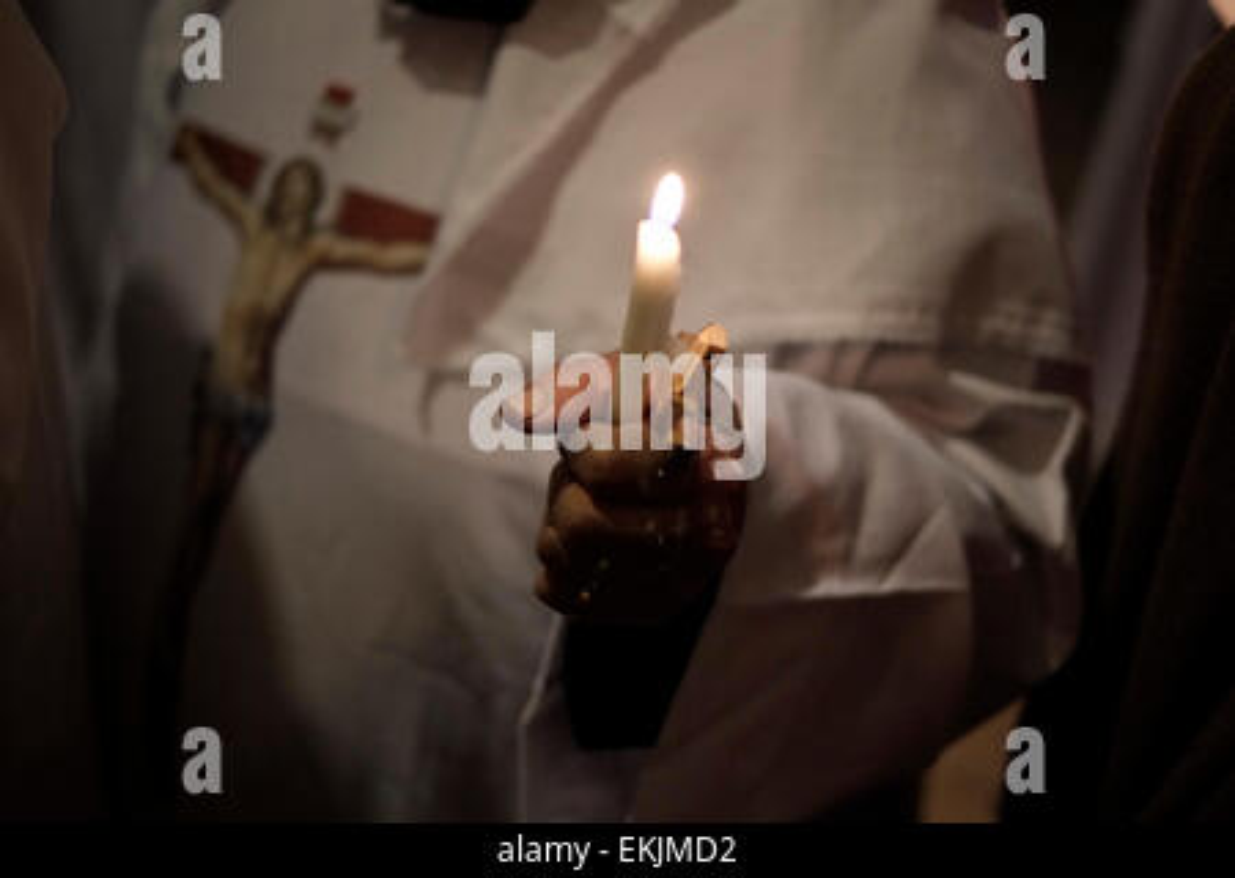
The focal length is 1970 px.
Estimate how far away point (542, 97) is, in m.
1.013
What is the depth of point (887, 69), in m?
0.968
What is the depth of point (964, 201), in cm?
97.6
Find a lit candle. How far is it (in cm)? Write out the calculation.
Pixel: (654, 273)
Endpoints: (643, 352), (671, 174)
Span in the image = sqrt((671 - 643)^2 + (352 - 174)^2) = 180 px
Physical span: about 6.5 cm
Depth = focal length * physical span / span in the image = 1970 * 6.5 / 180 = 71.1 cm
